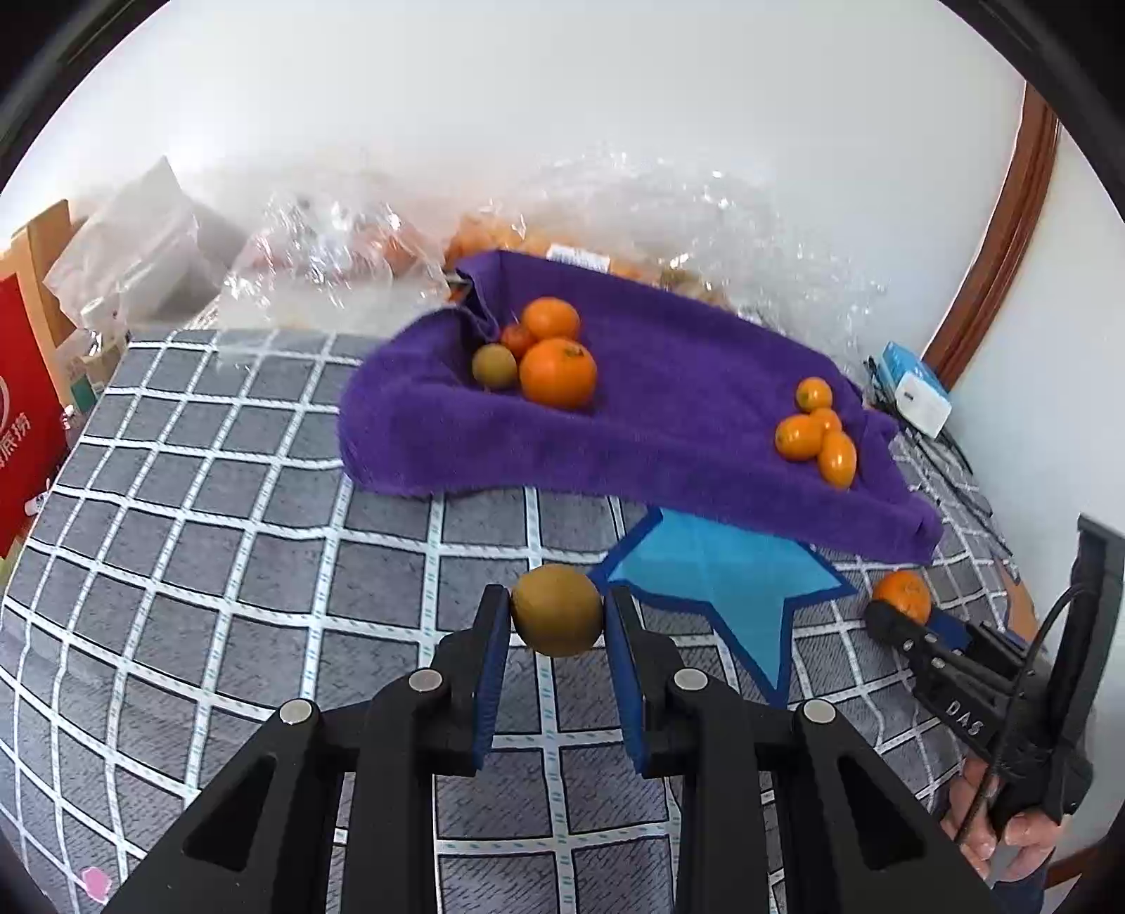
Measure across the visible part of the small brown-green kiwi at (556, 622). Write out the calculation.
True size ≈ 2.6 cm
Endpoints: (556, 564), (556, 657)
Apparent size = 657 − 564 = 93 px
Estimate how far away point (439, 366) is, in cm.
19.0
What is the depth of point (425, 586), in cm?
16.0
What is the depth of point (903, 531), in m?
0.22
